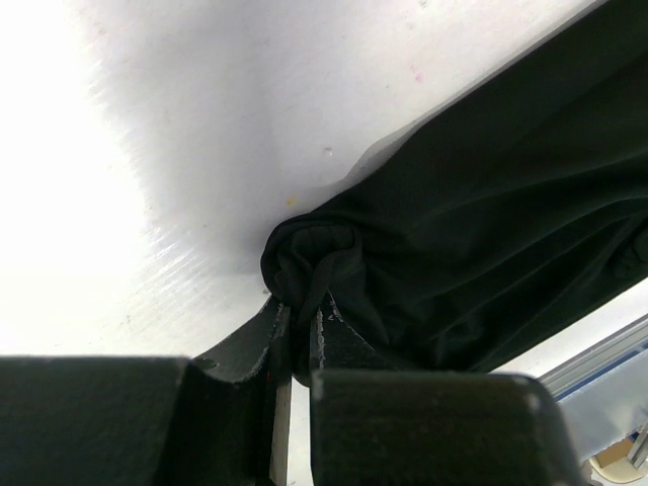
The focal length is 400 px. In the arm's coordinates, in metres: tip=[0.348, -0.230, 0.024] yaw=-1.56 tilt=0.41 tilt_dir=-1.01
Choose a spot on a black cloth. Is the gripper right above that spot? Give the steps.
Black cloth: at (500, 227)
Spot straight below the gripper: (295, 268)
Offset right in the image: about 0.090 m
Offset up in the image: about 0.006 m
Image right, in the arm's axes = (cos(yaw), sin(yaw)) = (cos(-1.56), sin(-1.56)) = (0.011, -1.000)
Image up, in the arm's axes = (-sin(yaw), cos(yaw)) = (1.000, 0.011)
Move = offset right * image right + offset up * image up = 0.090 * (0.011, -1.000) + 0.006 * (1.000, 0.011) = (0.007, -0.090) m
New position = tip + move = (0.348, -0.230) + (0.007, -0.090) = (0.355, -0.320) m
Length of the move = sqrt(0.007^2 + (-0.090)^2) = 0.090 m
Lined up (within 0.02 m)? 0.090 >= 0.02, so no
